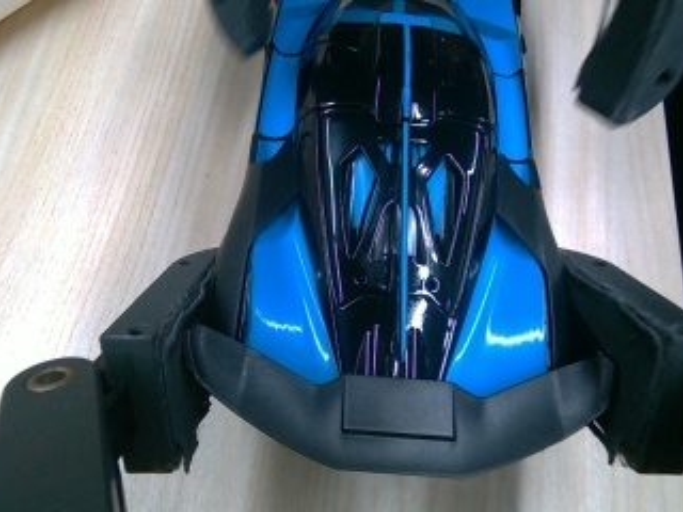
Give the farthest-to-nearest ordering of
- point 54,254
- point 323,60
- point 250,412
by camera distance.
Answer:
point 54,254
point 323,60
point 250,412

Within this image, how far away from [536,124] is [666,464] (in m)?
0.10

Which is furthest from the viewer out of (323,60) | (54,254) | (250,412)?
(54,254)

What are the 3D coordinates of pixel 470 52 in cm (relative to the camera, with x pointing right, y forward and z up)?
(2.5, 9.0, 4.0)

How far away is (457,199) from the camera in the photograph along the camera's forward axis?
78 millimetres

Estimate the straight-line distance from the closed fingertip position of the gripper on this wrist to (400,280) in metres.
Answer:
0.04

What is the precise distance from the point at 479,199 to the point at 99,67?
0.417ft

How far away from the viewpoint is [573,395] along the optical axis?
66 mm

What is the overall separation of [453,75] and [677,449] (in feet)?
0.23

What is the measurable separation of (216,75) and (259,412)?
11.3 centimetres

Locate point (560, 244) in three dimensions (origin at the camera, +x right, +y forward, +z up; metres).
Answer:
(0.061, 0.127, 0.003)

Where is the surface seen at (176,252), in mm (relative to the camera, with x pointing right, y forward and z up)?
(-44, 124, 1)

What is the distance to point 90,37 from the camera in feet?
0.48

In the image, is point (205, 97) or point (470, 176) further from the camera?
point (205, 97)

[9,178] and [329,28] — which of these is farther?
[9,178]

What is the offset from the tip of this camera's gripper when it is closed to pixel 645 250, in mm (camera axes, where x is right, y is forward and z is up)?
(74, 14, 9)

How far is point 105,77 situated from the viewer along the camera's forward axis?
142 millimetres

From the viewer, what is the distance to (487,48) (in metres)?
0.10

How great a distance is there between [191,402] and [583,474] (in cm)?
9.2

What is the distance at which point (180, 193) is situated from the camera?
0.426 ft

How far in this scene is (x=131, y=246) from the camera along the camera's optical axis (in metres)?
0.12

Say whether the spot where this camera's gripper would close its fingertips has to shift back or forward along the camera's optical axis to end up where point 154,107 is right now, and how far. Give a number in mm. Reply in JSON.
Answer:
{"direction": "forward", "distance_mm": 25}

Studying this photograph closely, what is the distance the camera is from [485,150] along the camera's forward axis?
0.08m

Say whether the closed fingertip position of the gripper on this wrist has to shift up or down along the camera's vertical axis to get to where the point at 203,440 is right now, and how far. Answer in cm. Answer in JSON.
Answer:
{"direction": "down", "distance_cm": 3.6}

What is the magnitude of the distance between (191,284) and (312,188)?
0.087 feet

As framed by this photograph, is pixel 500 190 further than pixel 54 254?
No

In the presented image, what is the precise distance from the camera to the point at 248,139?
5.34 inches
